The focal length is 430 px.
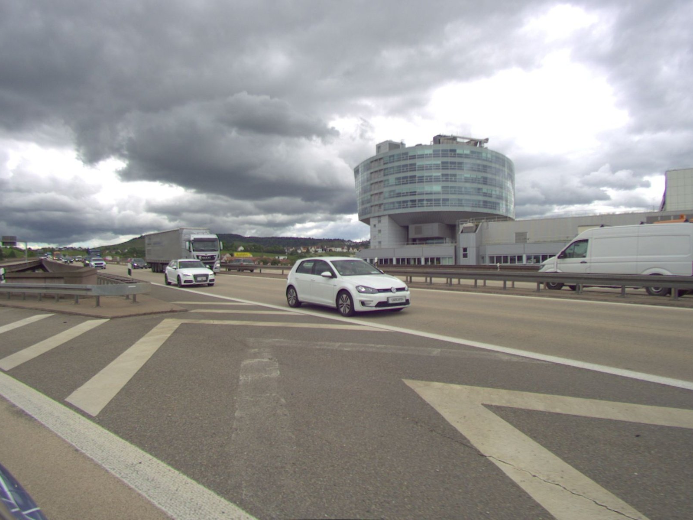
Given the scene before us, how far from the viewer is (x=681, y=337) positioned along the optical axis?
24.7 feet

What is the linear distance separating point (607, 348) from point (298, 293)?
7625 millimetres

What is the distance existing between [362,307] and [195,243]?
28038 mm

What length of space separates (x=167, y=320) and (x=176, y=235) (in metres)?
28.0

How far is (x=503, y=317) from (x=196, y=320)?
7.69 metres

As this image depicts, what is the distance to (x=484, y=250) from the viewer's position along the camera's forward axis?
249 feet

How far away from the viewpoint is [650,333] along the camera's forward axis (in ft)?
25.9

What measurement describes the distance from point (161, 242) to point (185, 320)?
109 feet

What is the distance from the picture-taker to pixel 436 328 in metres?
9.02

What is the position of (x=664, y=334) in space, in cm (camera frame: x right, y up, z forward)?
(562, -128, 777)

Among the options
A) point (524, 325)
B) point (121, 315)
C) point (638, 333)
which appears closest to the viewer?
point (638, 333)

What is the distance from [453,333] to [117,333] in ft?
24.3

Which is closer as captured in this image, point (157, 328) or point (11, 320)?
point (157, 328)

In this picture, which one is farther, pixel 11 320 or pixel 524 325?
pixel 11 320

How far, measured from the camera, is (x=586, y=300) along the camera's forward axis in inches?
516

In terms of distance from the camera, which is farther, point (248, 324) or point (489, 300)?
point (489, 300)

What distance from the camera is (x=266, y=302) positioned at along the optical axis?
1587 cm

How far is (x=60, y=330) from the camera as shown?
10.4 metres

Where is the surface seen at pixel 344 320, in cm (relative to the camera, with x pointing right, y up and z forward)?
(-5, -144, 1054)

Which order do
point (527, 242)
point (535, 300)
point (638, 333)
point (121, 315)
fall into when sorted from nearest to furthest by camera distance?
point (638, 333) < point (121, 315) < point (535, 300) < point (527, 242)

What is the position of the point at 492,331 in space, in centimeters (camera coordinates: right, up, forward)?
(286, -136, 853)

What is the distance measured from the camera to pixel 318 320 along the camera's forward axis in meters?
10.7

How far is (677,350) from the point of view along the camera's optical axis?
21.4 feet
